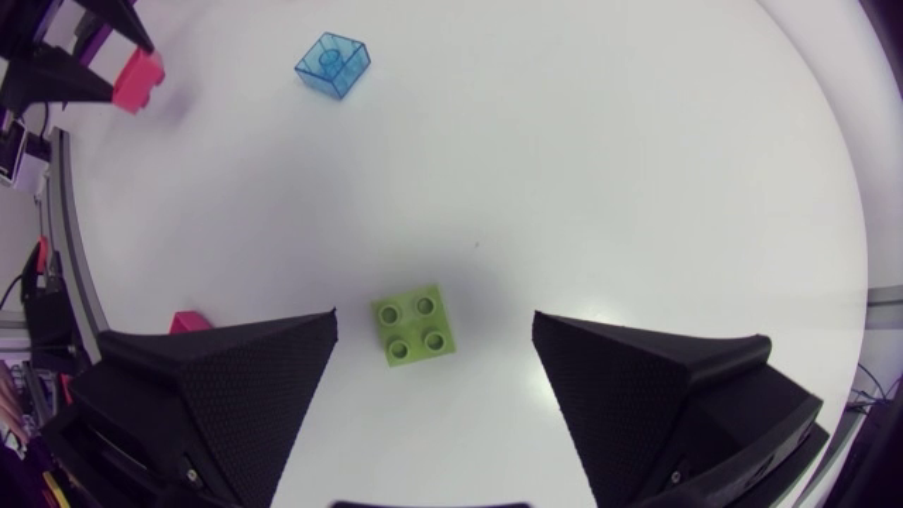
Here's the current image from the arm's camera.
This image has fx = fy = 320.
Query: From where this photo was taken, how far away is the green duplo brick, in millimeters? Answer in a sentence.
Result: From the lens, the green duplo brick is about 138 millimeters away.
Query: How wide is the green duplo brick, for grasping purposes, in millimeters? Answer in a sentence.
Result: The green duplo brick has a width of 32 millimeters.
